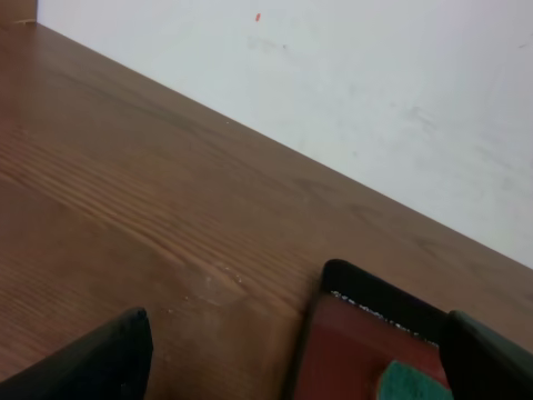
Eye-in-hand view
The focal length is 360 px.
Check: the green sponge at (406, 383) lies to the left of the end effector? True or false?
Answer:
false
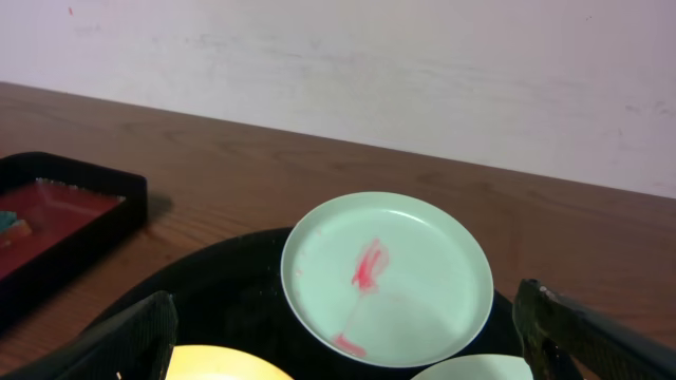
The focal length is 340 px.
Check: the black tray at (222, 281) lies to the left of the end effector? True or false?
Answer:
true
